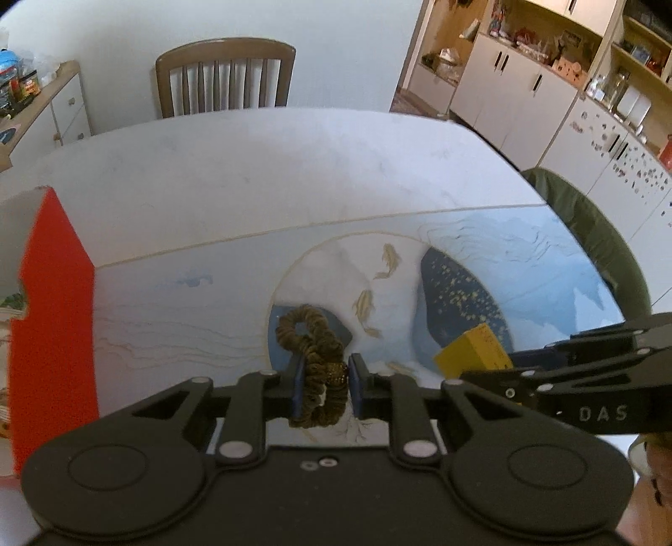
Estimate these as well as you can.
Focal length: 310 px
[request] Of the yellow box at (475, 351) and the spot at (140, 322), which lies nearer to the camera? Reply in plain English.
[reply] Closer: the yellow box at (475, 351)
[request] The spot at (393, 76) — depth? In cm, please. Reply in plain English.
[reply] It's about 109.5 centimetres away.
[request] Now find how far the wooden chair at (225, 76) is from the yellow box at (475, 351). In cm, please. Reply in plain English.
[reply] Looks like 106.2 centimetres.
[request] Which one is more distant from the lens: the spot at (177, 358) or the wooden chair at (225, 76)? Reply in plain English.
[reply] My answer is the wooden chair at (225, 76).
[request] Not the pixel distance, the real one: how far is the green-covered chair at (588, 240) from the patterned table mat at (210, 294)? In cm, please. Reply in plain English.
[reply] ~68.3 centimetres
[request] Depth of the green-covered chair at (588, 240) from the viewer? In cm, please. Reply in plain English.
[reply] 48.0 centimetres or so.
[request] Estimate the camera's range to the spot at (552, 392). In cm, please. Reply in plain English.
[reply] Somewhere near 9.7 centimetres.
